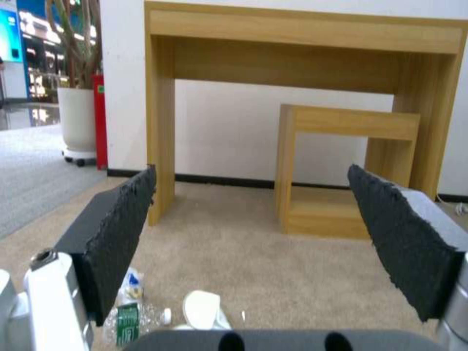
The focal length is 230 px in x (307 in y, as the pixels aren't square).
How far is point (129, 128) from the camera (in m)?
1.651
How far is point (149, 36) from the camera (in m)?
0.975
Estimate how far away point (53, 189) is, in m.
1.437
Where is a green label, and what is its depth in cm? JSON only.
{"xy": [127, 312], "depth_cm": 59.8}
